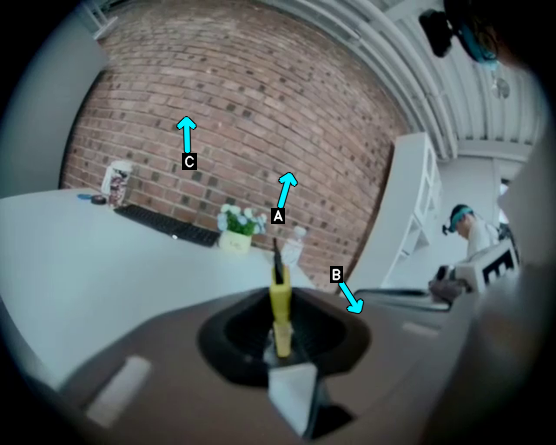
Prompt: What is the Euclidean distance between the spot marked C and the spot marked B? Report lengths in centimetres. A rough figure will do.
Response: 75 cm

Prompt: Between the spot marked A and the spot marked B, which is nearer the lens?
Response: the spot marked B

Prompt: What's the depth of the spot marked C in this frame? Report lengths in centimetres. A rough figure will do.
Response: 40 cm

